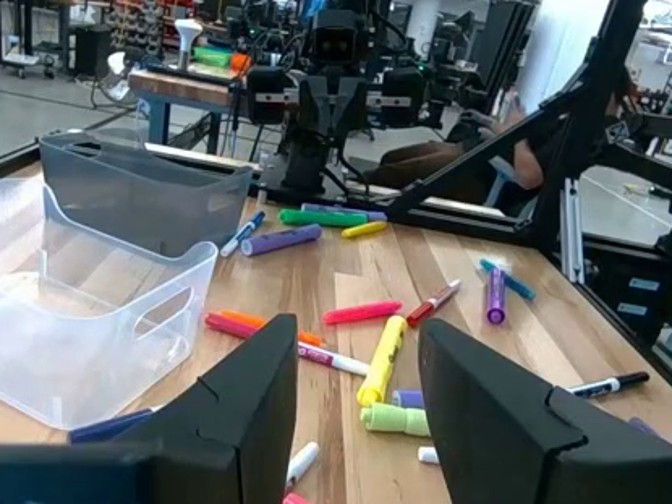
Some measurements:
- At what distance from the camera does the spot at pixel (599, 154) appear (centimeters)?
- 80.6 cm or so.
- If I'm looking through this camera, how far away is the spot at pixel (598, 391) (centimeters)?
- Approximately 44.5 cm.
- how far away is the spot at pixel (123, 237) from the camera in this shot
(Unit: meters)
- Around 0.511 m.
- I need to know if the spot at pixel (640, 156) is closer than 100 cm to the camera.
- yes
